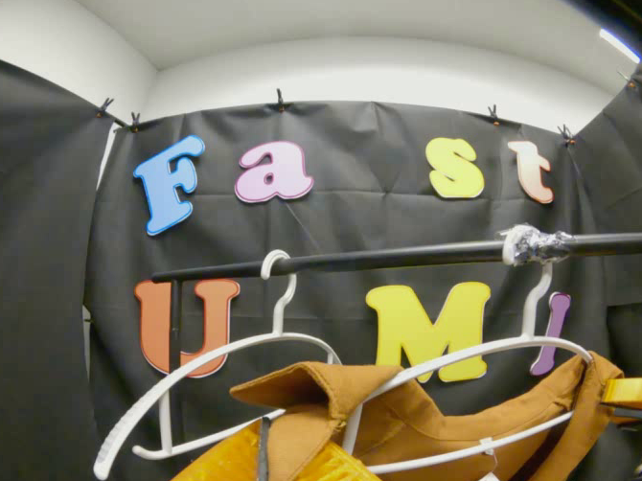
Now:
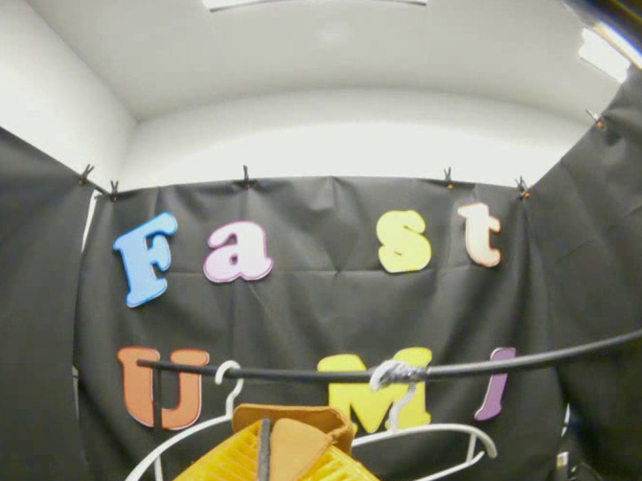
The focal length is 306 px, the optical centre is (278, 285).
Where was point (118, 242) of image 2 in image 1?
[138, 170]
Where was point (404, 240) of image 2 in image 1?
[456, 166]
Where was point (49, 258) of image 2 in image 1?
[61, 188]
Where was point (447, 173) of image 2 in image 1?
[493, 111]
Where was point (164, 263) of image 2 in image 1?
[190, 186]
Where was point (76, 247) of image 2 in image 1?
[92, 178]
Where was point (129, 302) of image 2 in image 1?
[150, 230]
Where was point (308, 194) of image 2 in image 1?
[349, 117]
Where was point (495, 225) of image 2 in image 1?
[546, 164]
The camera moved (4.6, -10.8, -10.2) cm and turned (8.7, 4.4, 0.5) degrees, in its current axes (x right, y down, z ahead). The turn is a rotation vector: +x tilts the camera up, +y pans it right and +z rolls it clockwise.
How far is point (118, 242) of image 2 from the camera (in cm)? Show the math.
Match in image 1: (138, 170)
Lens distortion: too large to triangulate
Depth by eye ≈ 92.1 cm
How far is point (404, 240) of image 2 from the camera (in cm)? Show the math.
Match in image 1: (456, 166)
Lens distortion: too large to triangulate
Depth by eye ≈ 88.4 cm
